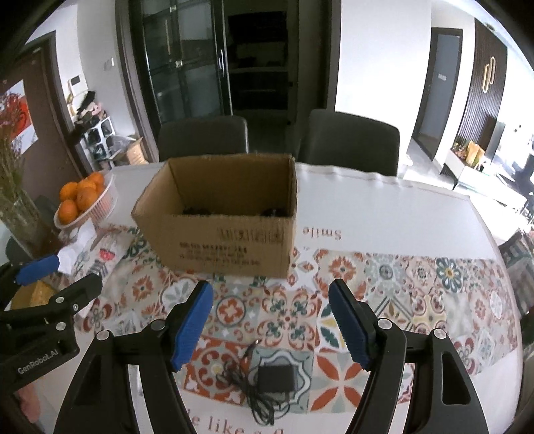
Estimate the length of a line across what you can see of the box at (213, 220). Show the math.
Physical size ~ 20.3 cm
Edges: (210, 272), (217, 155)
Apparent size = sqrt((217 - 210)**2 + (272 - 155)**2) = 117 px
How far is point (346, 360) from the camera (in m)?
0.251
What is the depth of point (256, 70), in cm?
235.0
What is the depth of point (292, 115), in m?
1.441
